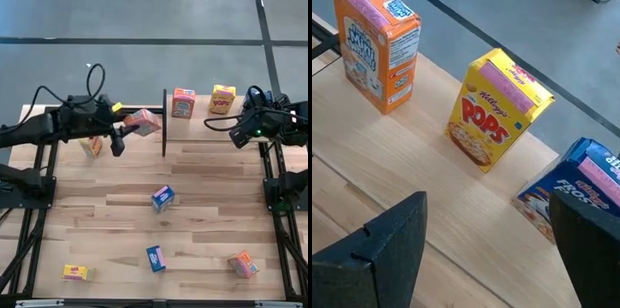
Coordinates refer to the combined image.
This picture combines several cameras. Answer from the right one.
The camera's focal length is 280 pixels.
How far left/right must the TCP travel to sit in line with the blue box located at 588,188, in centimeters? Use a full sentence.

In the left-right direction, the blue box located at 588,188 is displaced from the claw by 9.0 centimeters right.

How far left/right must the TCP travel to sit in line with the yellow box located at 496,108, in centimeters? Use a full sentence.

In the left-right direction, the yellow box located at 496,108 is displaced from the claw by 1.7 centimeters right.

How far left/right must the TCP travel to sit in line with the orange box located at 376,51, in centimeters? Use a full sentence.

In the left-right direction, the orange box located at 376,51 is displaced from the claw by 9.2 centimeters left.

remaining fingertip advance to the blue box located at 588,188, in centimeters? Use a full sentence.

Along the tool axis, the blue box located at 588,188 sits beyond the tool tip by 10.6 centimeters.

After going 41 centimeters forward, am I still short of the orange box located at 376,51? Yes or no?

no

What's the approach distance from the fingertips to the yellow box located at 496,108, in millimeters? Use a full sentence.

In the gripper's forward direction, the gap from the tips to the yellow box located at 496,108 measures 154 millimeters.

